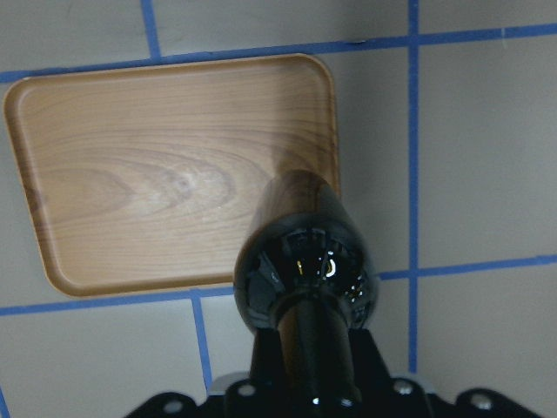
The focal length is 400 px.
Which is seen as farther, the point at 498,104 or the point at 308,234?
the point at 498,104

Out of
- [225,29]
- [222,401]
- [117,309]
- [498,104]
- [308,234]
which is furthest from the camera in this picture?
[117,309]

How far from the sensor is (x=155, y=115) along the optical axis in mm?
376

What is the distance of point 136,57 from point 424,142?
0.923 feet

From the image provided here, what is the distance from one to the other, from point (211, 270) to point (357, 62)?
24.7 centimetres

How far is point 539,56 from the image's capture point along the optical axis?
1.238 feet

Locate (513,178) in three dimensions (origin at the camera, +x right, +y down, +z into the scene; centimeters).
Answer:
(23.2, -3.0, 40.3)

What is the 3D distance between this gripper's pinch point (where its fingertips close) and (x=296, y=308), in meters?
0.019

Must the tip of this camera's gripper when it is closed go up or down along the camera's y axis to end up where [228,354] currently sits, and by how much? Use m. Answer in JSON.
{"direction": "down", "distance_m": 0.100}

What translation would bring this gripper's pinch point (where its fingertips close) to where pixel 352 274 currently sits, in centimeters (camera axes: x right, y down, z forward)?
(2.0, -2.8, 2.3)

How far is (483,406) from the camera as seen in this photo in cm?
10.3

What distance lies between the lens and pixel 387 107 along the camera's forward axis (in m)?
0.383

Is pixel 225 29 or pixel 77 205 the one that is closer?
pixel 225 29

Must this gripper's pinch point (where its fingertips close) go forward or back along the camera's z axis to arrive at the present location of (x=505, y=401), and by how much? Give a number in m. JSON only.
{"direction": "back", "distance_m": 0.055}

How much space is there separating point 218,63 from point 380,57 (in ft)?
0.492

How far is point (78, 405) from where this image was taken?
1.453ft

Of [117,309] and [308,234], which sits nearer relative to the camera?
[308,234]

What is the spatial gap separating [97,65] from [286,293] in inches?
11.96

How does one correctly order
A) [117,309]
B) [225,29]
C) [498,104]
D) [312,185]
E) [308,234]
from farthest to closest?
1. [117,309]
2. [498,104]
3. [225,29]
4. [312,185]
5. [308,234]

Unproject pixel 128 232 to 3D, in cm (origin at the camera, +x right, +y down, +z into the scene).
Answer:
(-15.3, 2.5, 39.9)

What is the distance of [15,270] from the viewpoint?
40.5 centimetres

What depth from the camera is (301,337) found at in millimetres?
140

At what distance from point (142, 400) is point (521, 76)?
51.4 cm

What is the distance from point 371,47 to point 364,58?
12 mm

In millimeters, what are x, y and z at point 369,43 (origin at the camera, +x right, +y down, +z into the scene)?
(80, -151, 369)

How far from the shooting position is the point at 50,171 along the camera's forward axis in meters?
0.383

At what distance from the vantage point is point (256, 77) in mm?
371
